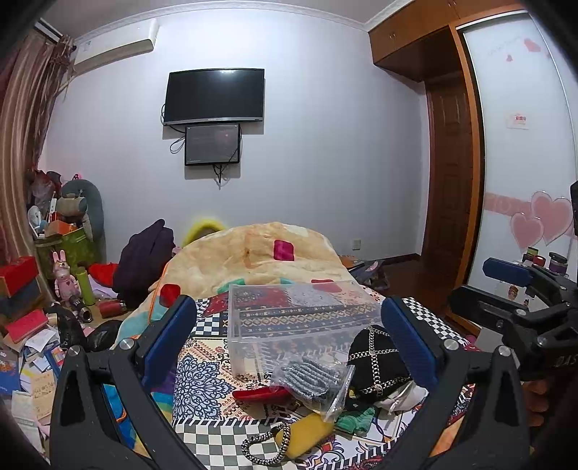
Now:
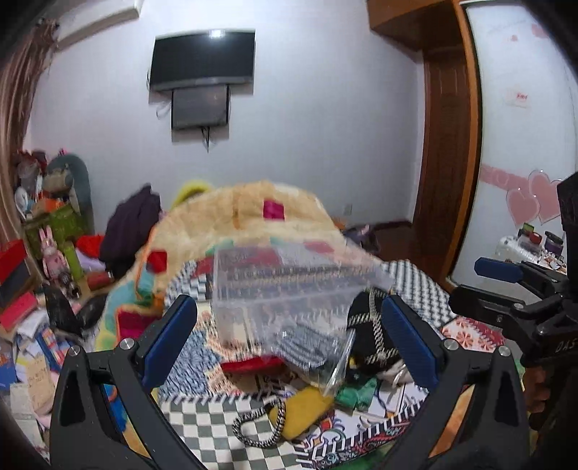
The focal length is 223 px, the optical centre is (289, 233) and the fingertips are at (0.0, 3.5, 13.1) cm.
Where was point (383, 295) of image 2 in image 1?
[383, 333]
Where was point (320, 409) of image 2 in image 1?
[321, 433]
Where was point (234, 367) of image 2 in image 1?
[244, 395]
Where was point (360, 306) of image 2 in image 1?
[360, 342]
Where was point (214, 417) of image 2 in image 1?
[224, 438]
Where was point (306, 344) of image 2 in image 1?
[310, 377]
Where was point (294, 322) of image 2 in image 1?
[301, 358]
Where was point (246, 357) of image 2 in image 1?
[255, 387]
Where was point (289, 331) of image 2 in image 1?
[295, 366]
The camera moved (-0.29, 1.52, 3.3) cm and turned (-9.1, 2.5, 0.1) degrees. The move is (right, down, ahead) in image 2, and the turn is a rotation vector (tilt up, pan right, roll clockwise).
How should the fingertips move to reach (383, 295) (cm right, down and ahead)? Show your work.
Same point in image 1: (383, 333)
Lens distortion: too large to triangulate
Depth by eye ≈ 26.4 cm
Right of the camera ≈ 12.3 cm
Down from the camera ≈ 8.0 cm
From the fingertips = (right, down, depth) − fingertips = (12.3, 8.0, 26.4) − (0.0, 3.5, 13.1) = (12.3, 4.5, 13.3) cm
Would closing now pinch that exact spot? no
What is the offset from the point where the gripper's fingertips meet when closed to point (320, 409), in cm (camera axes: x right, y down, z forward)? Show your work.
Same point in image 1: (321, 433)
Lens distortion: too large to triangulate
Depth by eye ≈ 15.8 cm
Right of the camera ≈ 2.9 cm
Down from the camera ≈ 16.5 cm
From the fingertips = (right, down, depth) − fingertips = (2.9, 16.5, 15.8) − (0.0, 3.5, 13.1) = (2.9, 13.0, 2.7) cm
Would closing now pinch that exact spot? no
